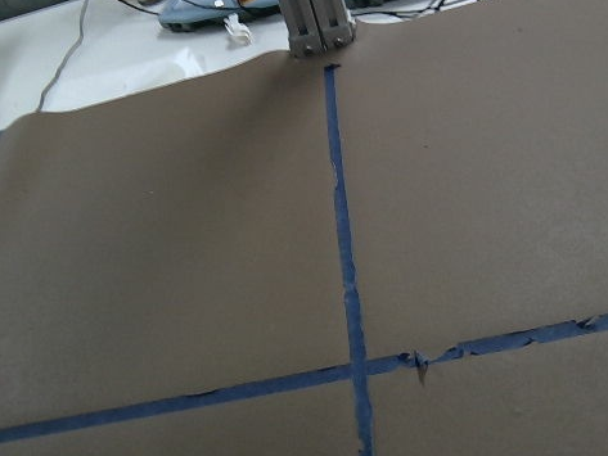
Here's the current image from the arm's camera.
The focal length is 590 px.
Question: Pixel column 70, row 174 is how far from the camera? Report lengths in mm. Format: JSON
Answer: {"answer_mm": 599}

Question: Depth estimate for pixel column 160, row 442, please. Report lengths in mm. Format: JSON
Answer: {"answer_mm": 361}

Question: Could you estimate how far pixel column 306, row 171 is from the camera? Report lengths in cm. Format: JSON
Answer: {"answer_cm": 49.5}

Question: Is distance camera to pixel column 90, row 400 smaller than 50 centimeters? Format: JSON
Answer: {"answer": true}

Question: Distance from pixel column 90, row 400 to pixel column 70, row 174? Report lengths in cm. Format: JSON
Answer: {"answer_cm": 27.7}

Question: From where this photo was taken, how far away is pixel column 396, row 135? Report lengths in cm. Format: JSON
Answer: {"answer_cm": 49.2}

